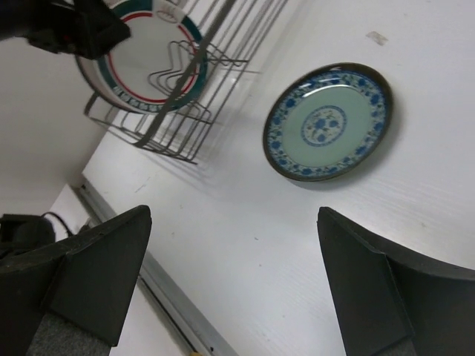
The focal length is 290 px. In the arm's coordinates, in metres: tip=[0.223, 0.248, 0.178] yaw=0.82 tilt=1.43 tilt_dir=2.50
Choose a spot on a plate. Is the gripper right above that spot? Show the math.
Plate: at (327, 122)
Where the gripper would land: (344, 270)
Error right in the picture ≈ 0.010 m (as if seen from straight overhead; perspective puts the point's pixel left of the landing spot)
Error up in the picture ≈ 0.162 m
Picture right, in the arm's axes = (cos(yaw), sin(yaw)) = (cos(0.82), sin(0.82)) = (0.682, 0.731)
Picture up, in the arm's axes = (-sin(yaw), cos(yaw)) = (-0.731, 0.682)
Move = error right * picture right + error up * picture up = 0.010 * (0.682, 0.731) + 0.162 * (-0.731, 0.682) = (-0.112, 0.118) m
Target = tip + move = (0.223, 0.248) + (-0.112, 0.118) = (0.111, 0.366) m
Distance to move = sqrt((-0.112)^2 + 0.118^2) = 0.163 m
Lined up (within 0.02 m)? 0.163 >= 0.02, so no
